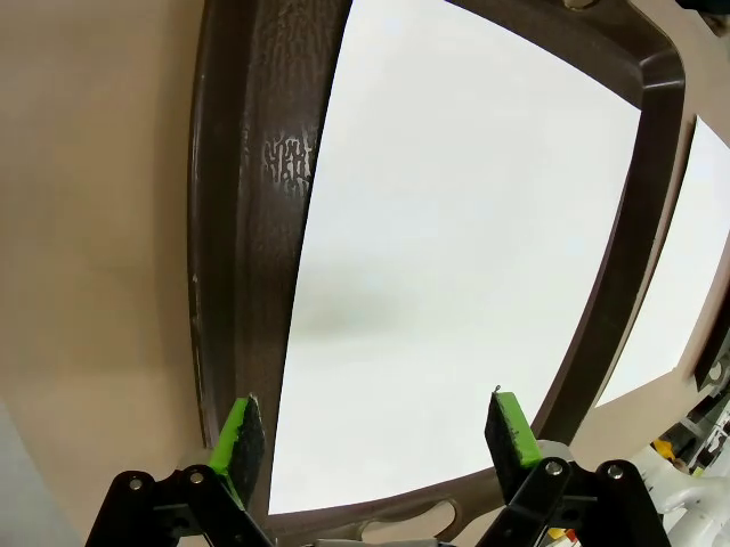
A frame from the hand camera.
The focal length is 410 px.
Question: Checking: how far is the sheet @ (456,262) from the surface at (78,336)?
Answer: ~18.5 centimetres.

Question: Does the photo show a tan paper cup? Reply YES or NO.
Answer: NO.

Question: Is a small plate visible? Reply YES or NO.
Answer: NO.

